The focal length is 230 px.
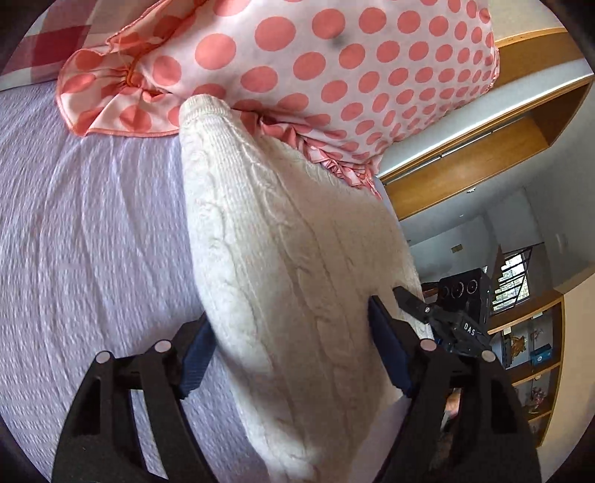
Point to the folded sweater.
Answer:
(298, 268)

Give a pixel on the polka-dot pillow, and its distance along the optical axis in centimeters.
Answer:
(335, 63), 14.1 centimeters

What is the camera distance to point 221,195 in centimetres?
9.6

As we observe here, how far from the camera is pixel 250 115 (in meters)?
0.186

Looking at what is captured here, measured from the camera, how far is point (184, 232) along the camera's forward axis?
110mm

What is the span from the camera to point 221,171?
98 mm

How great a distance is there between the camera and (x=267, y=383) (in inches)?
3.13

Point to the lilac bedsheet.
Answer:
(93, 230)

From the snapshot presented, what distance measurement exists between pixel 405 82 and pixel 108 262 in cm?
29.5

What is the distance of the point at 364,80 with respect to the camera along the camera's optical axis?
0.169 meters

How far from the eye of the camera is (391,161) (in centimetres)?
61.1

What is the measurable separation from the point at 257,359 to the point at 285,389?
17mm

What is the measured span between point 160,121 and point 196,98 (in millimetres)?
31

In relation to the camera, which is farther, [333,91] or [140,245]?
[333,91]

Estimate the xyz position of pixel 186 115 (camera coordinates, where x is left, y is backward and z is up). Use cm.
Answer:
(6.5, -10.8, 7.5)

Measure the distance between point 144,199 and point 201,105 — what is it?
6.3 cm

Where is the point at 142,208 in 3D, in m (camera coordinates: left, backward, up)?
(0.077, -0.095, 0.017)

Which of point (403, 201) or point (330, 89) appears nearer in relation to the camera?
point (330, 89)

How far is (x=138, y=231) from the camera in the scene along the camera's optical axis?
0.090 metres
